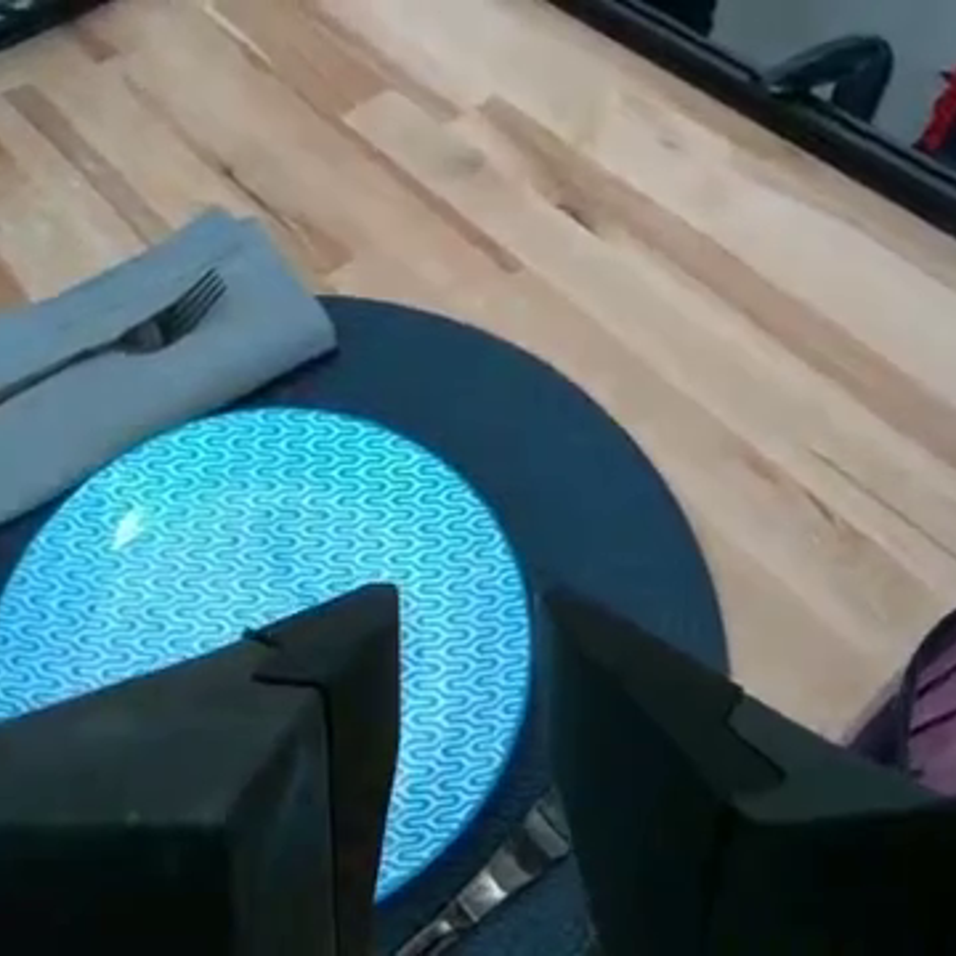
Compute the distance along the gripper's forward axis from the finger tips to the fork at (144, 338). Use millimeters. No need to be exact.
346 millimeters
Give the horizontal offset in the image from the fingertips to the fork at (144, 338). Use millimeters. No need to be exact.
left 139 millimeters
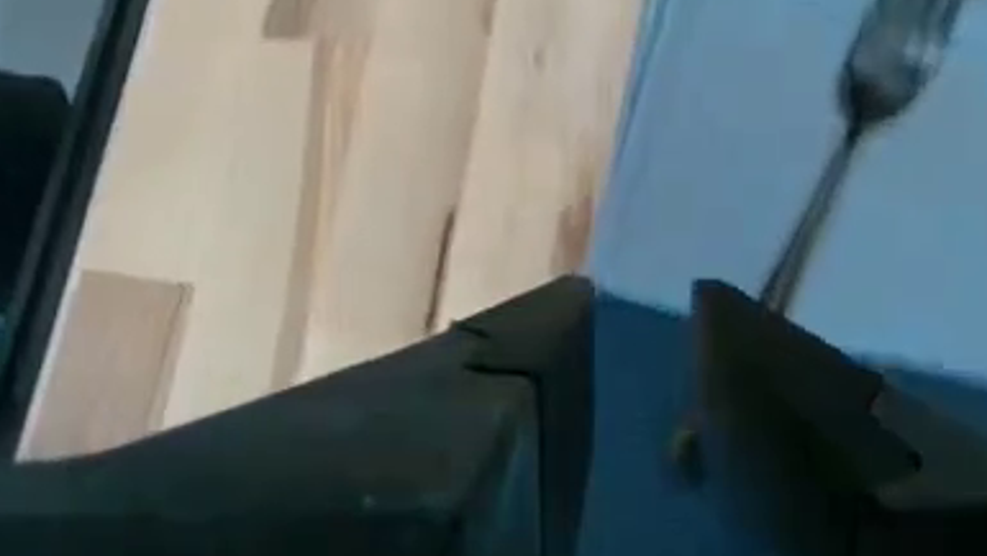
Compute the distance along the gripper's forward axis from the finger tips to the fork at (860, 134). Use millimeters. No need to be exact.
143 millimeters
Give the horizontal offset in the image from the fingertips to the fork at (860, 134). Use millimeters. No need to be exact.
right 76 millimeters
